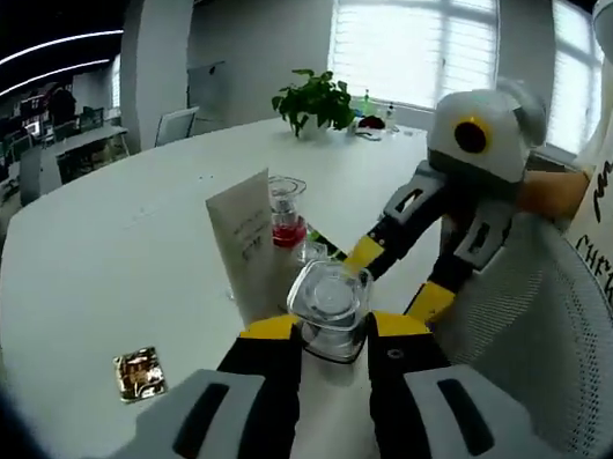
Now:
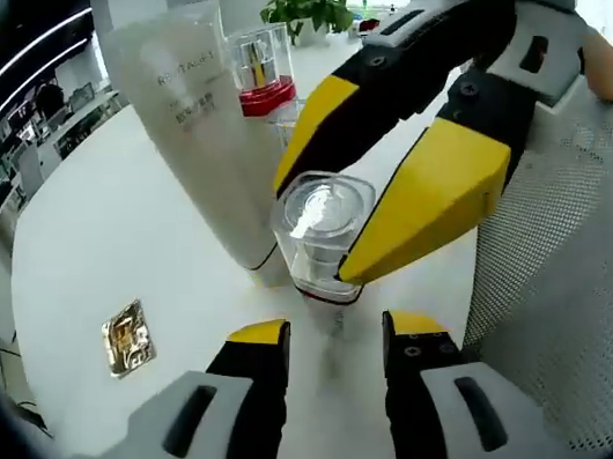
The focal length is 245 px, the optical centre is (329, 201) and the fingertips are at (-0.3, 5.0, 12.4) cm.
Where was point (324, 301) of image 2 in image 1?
[327, 360]
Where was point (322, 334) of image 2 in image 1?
[324, 380]
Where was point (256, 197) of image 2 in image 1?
[274, 299]
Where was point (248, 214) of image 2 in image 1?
[266, 311]
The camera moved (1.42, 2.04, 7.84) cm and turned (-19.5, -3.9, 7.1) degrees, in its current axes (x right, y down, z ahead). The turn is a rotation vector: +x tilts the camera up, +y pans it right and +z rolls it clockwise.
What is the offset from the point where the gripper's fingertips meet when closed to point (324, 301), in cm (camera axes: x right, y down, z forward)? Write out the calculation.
Same point in image 1: (327, 360)
Lens distortion: too large to triangulate
Depth ~ 10.3 cm
Right of the camera ~ -0.2 cm
Down from the camera ~ 4.5 cm
From the fingertips = (right, down, depth) - fingertips = (-0.2, 4.5, 10.3) - (-0.3, 5.0, 12.4) = (0.1, -0.5, -2.1) cm
If I closed now, would that point be between the fingertips? yes
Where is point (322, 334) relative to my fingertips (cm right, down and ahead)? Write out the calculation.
Same point in image 1: (324, 380)
Lens distortion: too large to triangulate
Depth ~ 15.2 cm
Right of the camera ~ -0.5 cm
Down from the camera ~ 9.2 cm
From the fingertips = (right, down, depth) - fingertips = (-0.5, 9.2, 15.2) - (-0.3, 5.0, 12.4) = (-0.2, 4.2, 2.8) cm
If I closed now, would that point be between the fingertips? no
